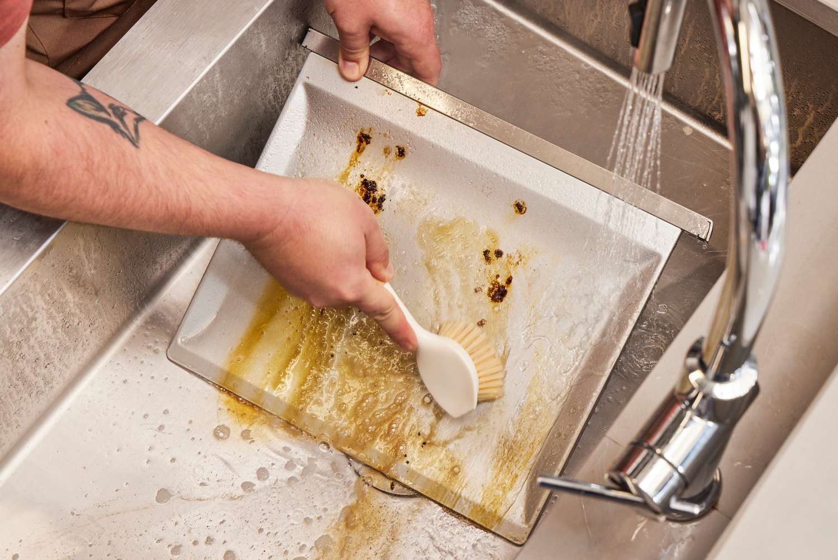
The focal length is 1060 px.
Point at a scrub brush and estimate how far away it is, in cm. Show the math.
Position in the image: (456, 363)
Edge pixels: (387, 283), (486, 399)
Apparent span = √((486 - 387)² + (399 - 283)²) = 153 px
True span ≈ 15.0 cm
Depth = focal length · true span / apparent span = 1060 · 15.0 / 153 = 103.9 cm
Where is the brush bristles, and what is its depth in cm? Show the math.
Position in the image: (479, 357)
Edge pixels: (457, 321), (501, 395)
Apparent span = √((501 - 457)² + (395 - 321)²) = 86 px
True span ≈ 8.6 cm
Depth = focal length · true span / apparent span = 1060 · 8.6 / 86 = 106.0 cm
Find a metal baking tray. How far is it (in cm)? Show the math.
Position in the image: (437, 280)
Edge pixels: (223, 241), (608, 372)
Apparent span = √((608 - 223)² + (372 - 241)²) = 407 px
True span ≈ 41.4 cm
Depth = focal length · true span / apparent span = 1060 · 41.4 / 407 = 107.8 cm
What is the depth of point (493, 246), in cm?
109.3
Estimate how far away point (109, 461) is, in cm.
108.7
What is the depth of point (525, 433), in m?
1.035
